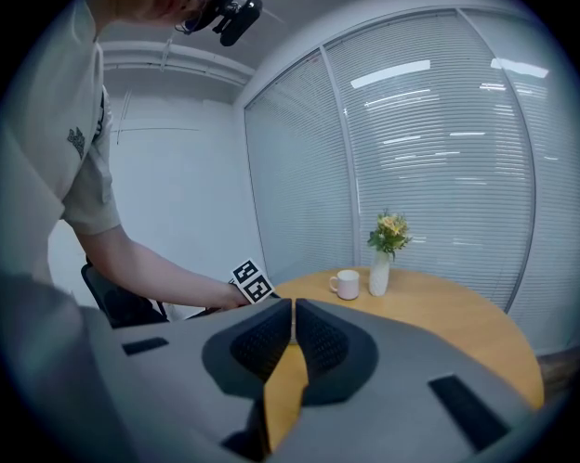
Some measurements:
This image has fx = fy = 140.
Prompt: Which is closer: the surface at (168,235), the surface at (213,209)?
(A) the surface at (168,235)
(B) the surface at (213,209)
Response: (A)

Prompt: State how much farther from the camera the surface at (204,250) is than the surface at (328,217).
(A) 0.55 m
(B) 0.81 m
(C) 0.37 m
Response: (C)

Prompt: Say the depth of the surface at (404,227).
(A) 0.73 m
(B) 0.36 m
Response: (B)

Prompt: From the camera's point of view, is the surface at (325,224) or the surface at (402,240) farther away?
(A) the surface at (325,224)
(B) the surface at (402,240)
Response: (A)

Prompt: Work out how far the surface at (213,209) is from the surface at (404,227).
(A) 1.59 m
(B) 3.42 m
(C) 0.74 m
Response: (A)

